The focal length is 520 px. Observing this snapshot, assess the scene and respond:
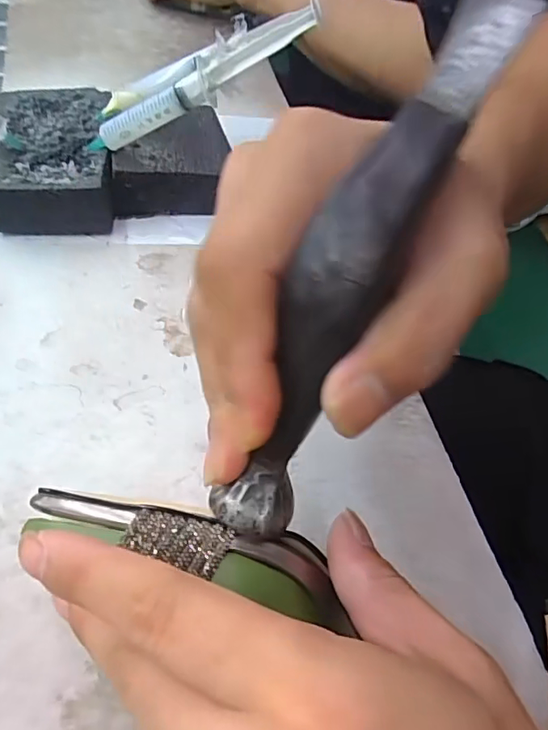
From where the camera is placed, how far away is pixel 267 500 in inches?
6.29

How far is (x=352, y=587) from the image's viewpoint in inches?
6.07

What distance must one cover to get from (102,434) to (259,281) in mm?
169

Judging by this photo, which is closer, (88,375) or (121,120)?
(88,375)

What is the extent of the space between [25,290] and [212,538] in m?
0.23

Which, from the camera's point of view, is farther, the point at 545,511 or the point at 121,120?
the point at 545,511

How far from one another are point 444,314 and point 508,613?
0.17 meters

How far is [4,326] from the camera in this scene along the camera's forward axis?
300 mm

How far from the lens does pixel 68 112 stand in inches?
15.35

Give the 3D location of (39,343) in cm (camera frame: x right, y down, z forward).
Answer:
(-13.5, -0.9, 29.5)

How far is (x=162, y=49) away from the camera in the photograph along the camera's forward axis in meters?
0.54

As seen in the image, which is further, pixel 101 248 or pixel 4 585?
pixel 101 248

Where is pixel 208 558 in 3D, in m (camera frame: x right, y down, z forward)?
(-0.021, 0.063, 0.158)

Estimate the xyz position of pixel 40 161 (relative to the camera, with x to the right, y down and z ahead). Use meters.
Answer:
(-0.155, -0.130, 0.352)

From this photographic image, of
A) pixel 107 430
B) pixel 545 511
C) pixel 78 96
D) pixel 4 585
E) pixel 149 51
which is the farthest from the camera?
pixel 149 51

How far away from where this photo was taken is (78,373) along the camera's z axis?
28.7 centimetres

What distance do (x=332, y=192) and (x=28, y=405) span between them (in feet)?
0.68

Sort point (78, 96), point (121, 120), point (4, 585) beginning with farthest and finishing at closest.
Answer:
point (78, 96), point (121, 120), point (4, 585)

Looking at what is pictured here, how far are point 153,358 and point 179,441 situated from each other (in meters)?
0.06

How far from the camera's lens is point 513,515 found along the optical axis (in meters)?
0.48

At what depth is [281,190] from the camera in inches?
5.43

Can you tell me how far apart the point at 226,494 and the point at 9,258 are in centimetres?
25.8

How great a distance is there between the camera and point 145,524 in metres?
0.17
